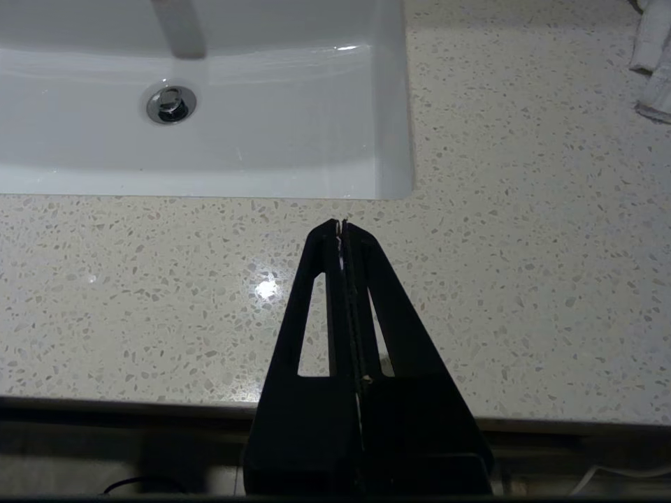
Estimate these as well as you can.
Find the depth of the point at (97, 22). A rough figure will do.

The depth is 0.47 metres.

How distant is the point at (498, 36) from the point at (182, 295)? A rough figure will do.

I'd say 0.26 metres.

Which sits further from the lens, the point at (490, 344) or the point at (405, 231)?

The farther one is the point at (405, 231).

Estimate the camera's range to the point at (30, 344). A rough figure will do.

About 0.21 metres.

When you look at this photo, can you tell me which of the two, the point at (182, 295) or the point at (498, 36), is positioned farther away from the camera that took it?

The point at (498, 36) sits farther back.

